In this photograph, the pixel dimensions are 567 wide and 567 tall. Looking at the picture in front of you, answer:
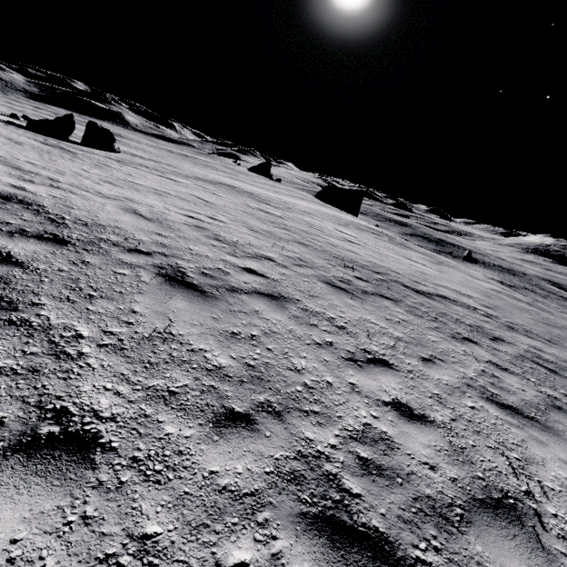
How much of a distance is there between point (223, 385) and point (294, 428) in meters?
0.87

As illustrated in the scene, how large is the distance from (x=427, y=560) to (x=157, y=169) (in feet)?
82.5

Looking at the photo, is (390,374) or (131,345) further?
(390,374)

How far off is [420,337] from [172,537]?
5.91 metres

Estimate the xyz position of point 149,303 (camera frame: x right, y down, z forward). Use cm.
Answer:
(-190, 28, 410)

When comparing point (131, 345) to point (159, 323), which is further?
point (159, 323)

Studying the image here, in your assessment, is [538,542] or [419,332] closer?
[538,542]

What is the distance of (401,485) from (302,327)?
2.58m

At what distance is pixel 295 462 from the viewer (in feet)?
8.50

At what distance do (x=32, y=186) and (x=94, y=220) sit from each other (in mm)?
2506

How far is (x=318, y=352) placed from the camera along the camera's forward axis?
172 inches

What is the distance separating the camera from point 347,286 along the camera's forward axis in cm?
799

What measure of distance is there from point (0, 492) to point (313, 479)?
213 centimetres

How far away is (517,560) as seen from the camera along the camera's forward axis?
2443 millimetres

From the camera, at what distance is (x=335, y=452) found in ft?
9.25

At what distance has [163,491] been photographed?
2029 millimetres

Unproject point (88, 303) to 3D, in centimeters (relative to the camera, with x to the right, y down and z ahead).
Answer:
(-247, 25, 366)

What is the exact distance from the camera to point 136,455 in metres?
2.18

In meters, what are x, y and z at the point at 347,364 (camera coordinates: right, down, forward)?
(0.95, 1.20, 4.32)

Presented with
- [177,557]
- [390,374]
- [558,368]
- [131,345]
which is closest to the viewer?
[177,557]

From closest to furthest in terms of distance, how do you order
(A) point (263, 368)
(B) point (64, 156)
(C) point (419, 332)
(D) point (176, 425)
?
(D) point (176, 425), (A) point (263, 368), (C) point (419, 332), (B) point (64, 156)

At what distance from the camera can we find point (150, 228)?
704cm

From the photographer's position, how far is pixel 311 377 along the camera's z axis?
3.76 metres
